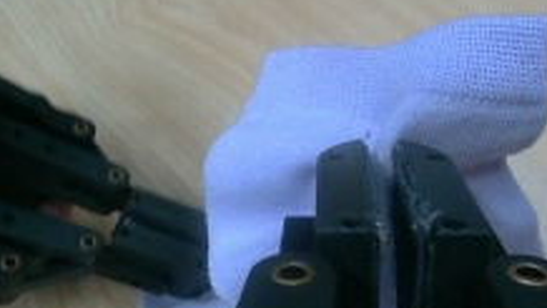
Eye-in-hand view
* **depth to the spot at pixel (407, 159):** 0.088 m.
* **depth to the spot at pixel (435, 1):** 0.264 m.
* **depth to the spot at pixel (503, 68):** 0.088 m.
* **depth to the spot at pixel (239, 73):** 0.270 m.
